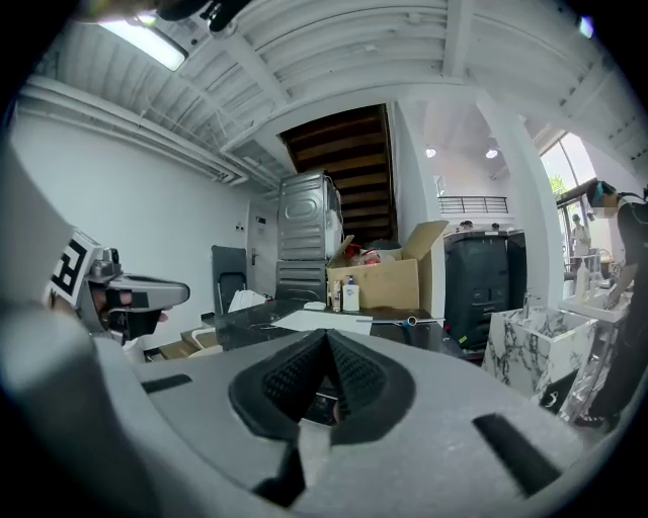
distance camera to the squeegee seen at (x=389, y=322) ... 0.60 m.
the spot at pixel (x=358, y=227) range from camera ... 2.64 m.
sensor-to-spot at pixel (x=347, y=128) distance ... 1.47 m.
camera-to-spot at pixel (x=345, y=117) distance ... 1.39 m.
the spot at pixel (x=227, y=181) depth estimate ... 2.21 m.
depth at the spot at pixel (x=448, y=280) ... 1.02 m.
